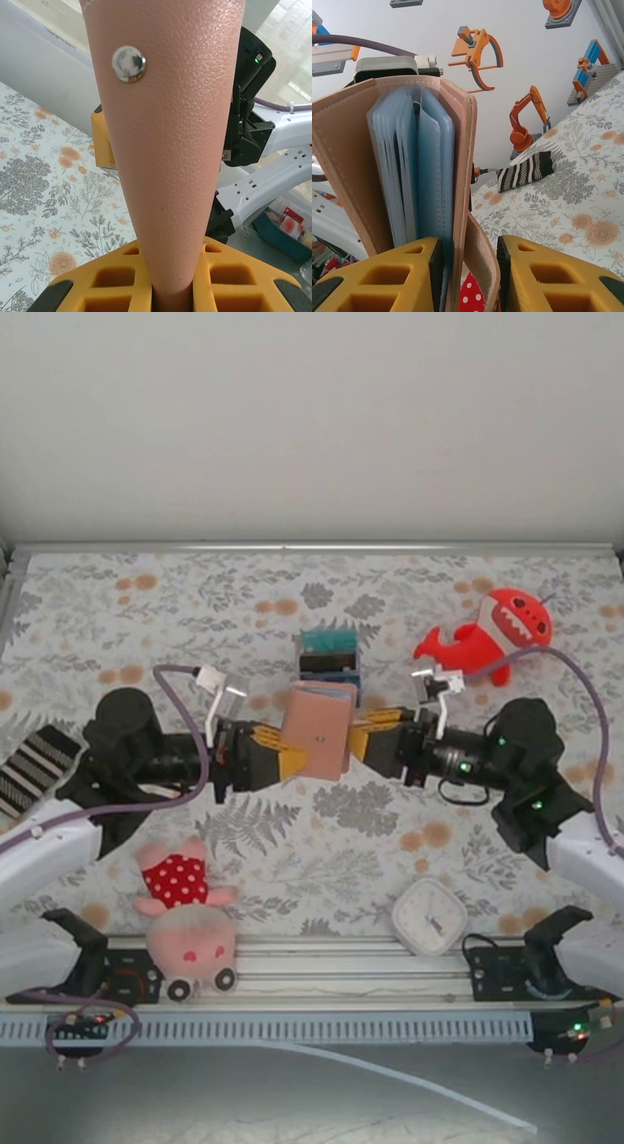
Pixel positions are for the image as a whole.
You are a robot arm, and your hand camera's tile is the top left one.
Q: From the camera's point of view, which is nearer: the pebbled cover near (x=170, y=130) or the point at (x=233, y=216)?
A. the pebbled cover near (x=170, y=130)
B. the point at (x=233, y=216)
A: A.
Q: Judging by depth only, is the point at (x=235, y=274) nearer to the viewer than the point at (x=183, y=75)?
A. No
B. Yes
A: A.
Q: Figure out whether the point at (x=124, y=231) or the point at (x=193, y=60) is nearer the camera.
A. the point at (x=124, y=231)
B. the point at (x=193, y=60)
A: B.
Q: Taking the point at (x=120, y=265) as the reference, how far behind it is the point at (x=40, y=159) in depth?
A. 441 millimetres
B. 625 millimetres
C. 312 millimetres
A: A.
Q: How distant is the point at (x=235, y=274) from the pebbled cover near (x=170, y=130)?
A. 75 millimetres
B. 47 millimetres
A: B.
